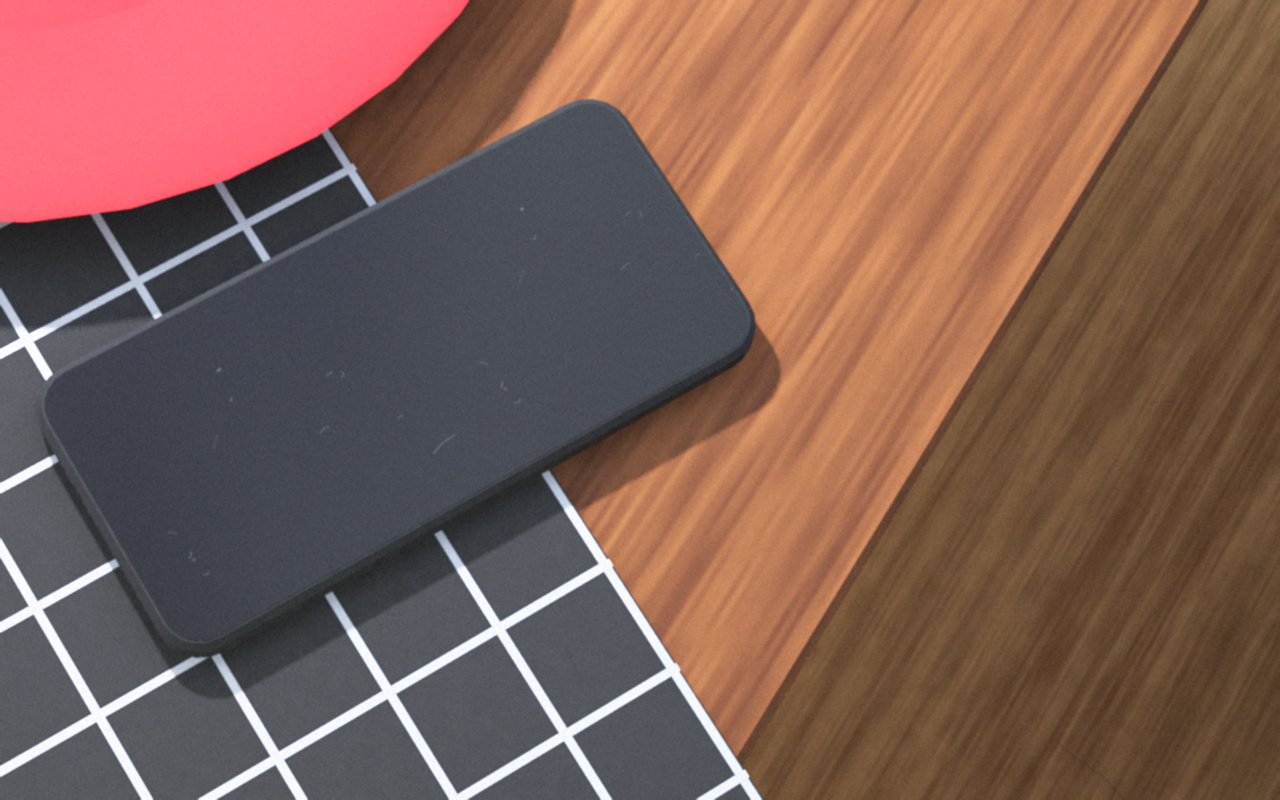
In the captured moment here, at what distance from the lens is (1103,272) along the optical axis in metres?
1.331

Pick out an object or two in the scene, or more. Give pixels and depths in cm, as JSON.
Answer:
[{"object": "phone", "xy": [392, 375], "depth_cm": 60.5}]

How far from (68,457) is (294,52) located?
0.106 metres

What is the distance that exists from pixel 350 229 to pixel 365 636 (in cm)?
9.2

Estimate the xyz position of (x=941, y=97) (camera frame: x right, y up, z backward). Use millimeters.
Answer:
(71, 71, -652)

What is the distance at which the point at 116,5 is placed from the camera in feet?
2.080

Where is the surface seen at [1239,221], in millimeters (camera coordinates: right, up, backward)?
(292, 87, -1347)

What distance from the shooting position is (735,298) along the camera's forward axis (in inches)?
24.38

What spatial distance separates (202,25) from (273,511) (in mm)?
117

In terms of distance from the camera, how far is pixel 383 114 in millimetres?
637

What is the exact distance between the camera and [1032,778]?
4.078ft

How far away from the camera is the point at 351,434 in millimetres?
600

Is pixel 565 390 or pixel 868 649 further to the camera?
pixel 868 649

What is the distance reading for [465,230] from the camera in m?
0.619

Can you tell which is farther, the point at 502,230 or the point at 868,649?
the point at 868,649

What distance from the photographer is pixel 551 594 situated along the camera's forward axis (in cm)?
60.1

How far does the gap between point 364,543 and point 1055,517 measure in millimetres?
739
